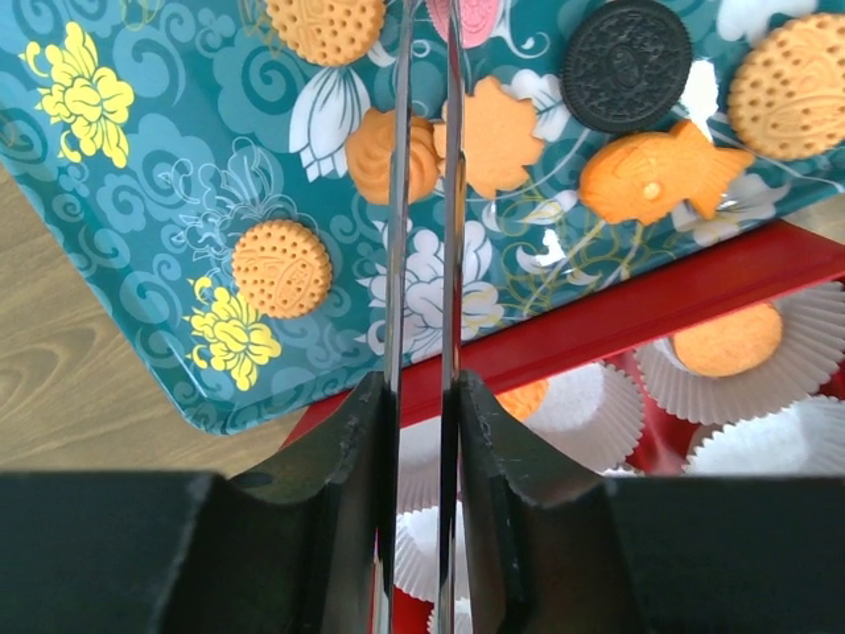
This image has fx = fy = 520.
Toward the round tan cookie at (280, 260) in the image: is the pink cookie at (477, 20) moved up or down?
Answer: down
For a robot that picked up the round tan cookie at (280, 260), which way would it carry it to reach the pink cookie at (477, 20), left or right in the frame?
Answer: right
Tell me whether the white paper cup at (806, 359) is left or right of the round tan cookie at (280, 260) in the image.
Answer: right
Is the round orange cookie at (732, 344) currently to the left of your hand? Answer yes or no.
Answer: no
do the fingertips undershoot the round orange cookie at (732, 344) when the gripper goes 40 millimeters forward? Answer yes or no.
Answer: yes
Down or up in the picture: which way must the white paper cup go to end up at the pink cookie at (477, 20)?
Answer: up
